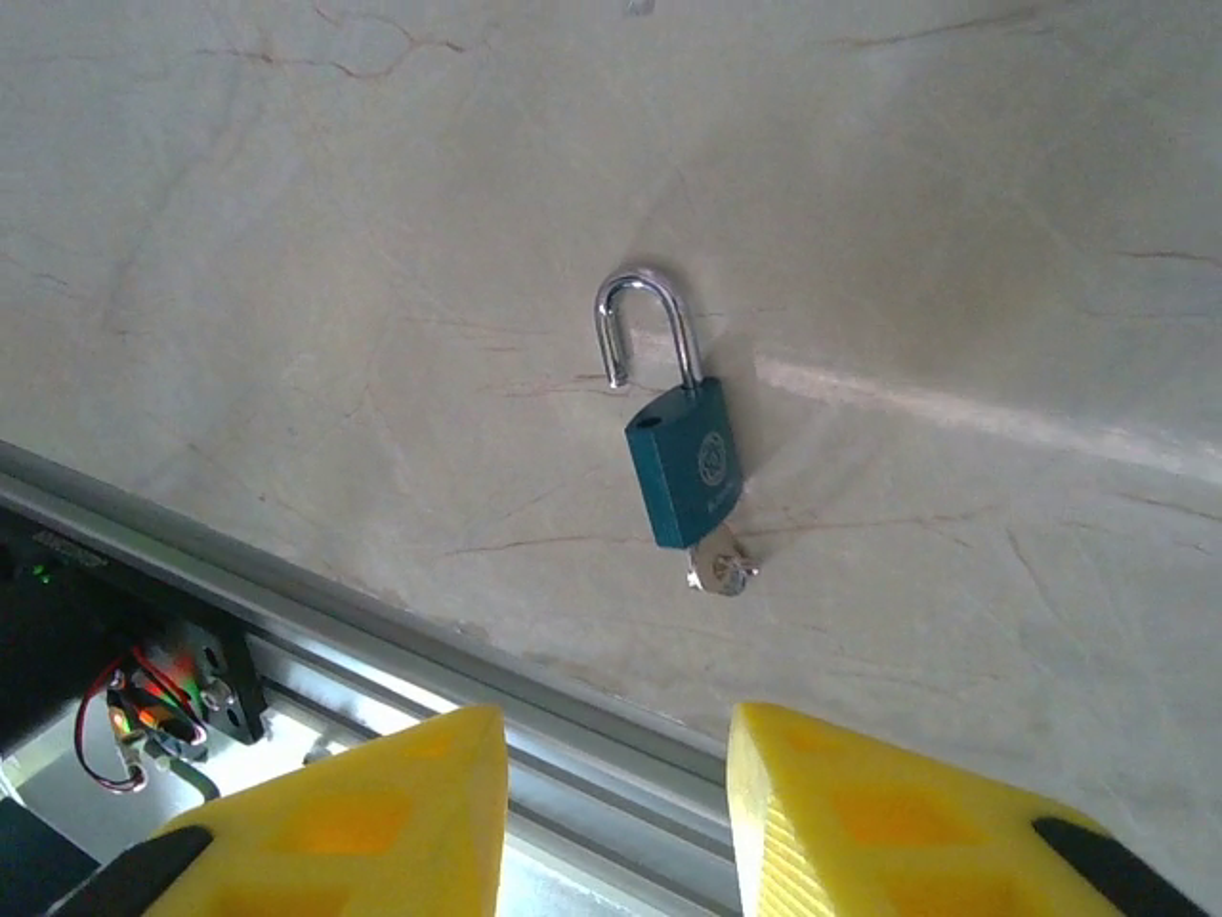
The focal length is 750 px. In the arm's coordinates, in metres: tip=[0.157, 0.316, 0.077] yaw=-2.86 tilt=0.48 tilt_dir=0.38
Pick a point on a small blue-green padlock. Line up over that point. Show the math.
Small blue-green padlock: pixel (680, 438)
Spot straight below the gripper: (780, 479)
Error right in the image ≈ -0.014 m
Error up in the image ≈ 0.014 m
Image right, in the arm's axes = (cos(yaw), sin(yaw)) = (cos(-2.86), sin(-2.86)) = (-0.961, -0.278)
Image up, in the arm's axes = (-sin(yaw), cos(yaw)) = (0.278, -0.961)
Move = error right × image right + error up × image up = -0.014 × (-0.961, -0.278) + 0.014 × (0.278, -0.961) = (0.017, -0.010) m
New position = tip + move = (0.157, 0.316) + (0.017, -0.010) = (0.174, 0.306) m
Length of the move = √(0.017² + (-0.010)²) = 0.01972 m
Lined up before moving (within 0.02 m)? 0.01972 < 0.02, so yes
